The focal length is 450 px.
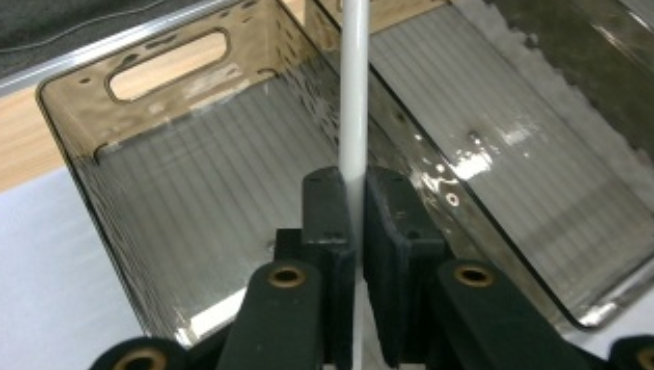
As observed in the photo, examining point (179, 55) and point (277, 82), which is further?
point (277, 82)

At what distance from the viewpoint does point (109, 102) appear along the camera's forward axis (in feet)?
0.936

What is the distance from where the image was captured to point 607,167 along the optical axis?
1.101ft

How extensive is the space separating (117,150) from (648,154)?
375 mm

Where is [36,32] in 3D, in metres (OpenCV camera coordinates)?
(-0.784, -0.412, 1.166)

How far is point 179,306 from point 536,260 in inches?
9.06

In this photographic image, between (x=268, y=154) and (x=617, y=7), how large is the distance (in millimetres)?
255

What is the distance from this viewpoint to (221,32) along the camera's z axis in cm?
29.1

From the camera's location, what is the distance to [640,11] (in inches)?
15.92

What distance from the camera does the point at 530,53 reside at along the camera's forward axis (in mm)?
366

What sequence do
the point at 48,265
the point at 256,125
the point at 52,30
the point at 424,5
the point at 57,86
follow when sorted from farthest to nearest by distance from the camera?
the point at 52,30 > the point at 424,5 > the point at 256,125 > the point at 48,265 > the point at 57,86

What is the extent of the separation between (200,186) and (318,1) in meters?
0.146

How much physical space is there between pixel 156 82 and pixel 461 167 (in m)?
0.220

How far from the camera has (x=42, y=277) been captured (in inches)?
10.74

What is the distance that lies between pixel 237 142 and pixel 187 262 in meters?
0.092

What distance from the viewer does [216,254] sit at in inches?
11.25

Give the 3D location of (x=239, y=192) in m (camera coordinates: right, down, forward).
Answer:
(-0.060, 0.005, 0.305)

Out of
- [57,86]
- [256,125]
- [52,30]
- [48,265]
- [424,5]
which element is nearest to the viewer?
[57,86]

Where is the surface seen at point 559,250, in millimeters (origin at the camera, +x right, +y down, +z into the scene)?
(155, 44, 305)

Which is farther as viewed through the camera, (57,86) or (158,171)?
(158,171)

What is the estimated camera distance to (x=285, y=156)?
1.044 ft

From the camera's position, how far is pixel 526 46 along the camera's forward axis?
36.6 cm

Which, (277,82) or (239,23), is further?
(277,82)
